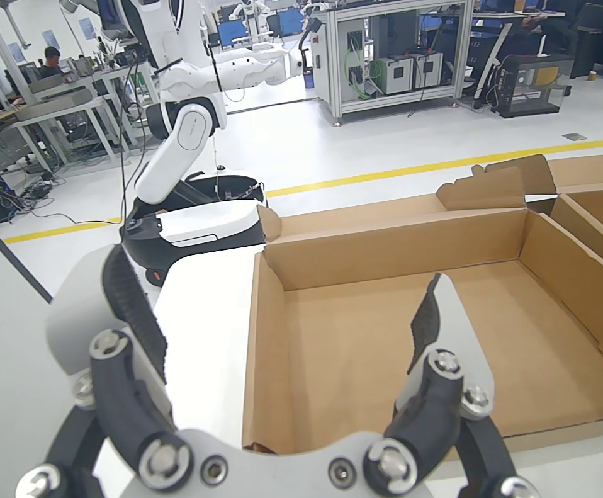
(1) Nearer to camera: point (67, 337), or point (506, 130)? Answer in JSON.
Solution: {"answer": "point (67, 337)"}
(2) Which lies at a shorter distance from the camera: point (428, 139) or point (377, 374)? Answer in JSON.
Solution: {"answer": "point (377, 374)"}
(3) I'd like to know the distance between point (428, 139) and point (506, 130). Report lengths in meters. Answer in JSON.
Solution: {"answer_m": 0.59}
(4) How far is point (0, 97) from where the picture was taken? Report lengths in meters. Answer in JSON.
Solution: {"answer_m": 2.73}
